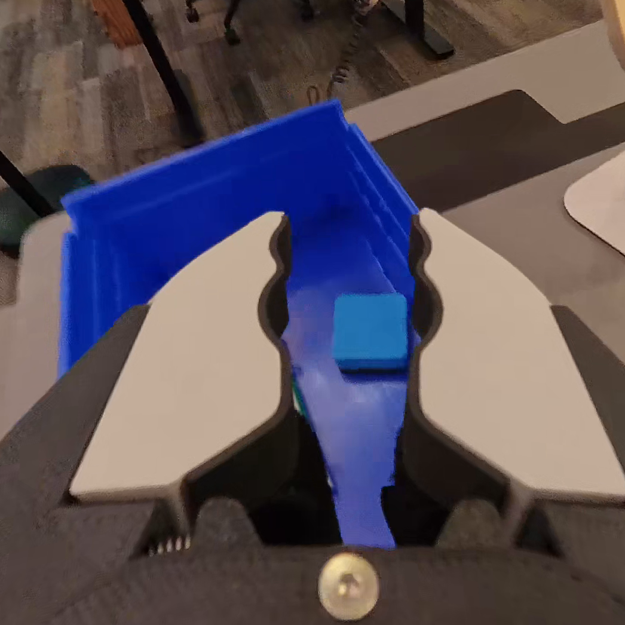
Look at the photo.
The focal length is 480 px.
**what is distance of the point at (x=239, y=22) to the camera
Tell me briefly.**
Maybe 227.5 cm.

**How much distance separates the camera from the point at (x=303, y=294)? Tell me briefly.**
Its depth is about 38.6 cm.

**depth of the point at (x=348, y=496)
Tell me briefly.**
Looks like 30.2 cm.

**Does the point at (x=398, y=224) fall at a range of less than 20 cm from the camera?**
no

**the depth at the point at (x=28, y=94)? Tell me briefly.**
227.3 cm from the camera.

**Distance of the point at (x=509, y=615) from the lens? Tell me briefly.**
I'd say 4.9 cm.

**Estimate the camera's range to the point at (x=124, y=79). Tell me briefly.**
217.0 cm.

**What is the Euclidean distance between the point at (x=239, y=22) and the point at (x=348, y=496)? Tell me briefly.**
Just about 254.9 cm.

